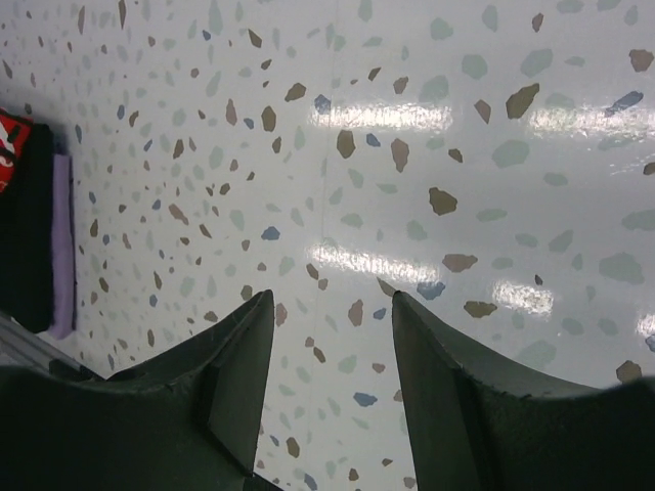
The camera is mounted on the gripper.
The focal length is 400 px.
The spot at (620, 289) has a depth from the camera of 20.4 cm.
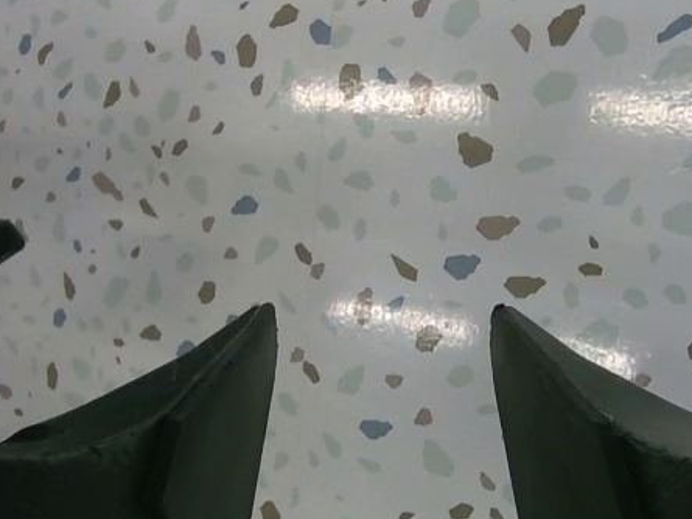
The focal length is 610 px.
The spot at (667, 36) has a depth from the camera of 24.5 cm.
